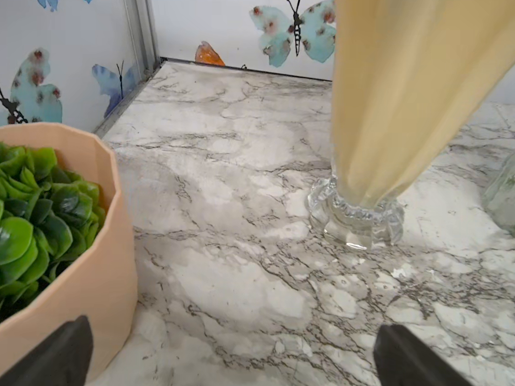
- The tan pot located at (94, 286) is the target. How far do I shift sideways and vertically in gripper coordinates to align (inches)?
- It's 2.6 inches left and 1.2 inches down.
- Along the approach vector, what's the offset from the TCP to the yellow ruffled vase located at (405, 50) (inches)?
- Roughly 3.8 inches ahead of the tips.
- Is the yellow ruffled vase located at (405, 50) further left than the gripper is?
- nope
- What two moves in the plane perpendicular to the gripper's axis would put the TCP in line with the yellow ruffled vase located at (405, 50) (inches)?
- You'd move 3.4 inches right and 2.6 inches up.
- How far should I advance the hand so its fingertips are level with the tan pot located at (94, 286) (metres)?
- Around 0.046 metres to go.
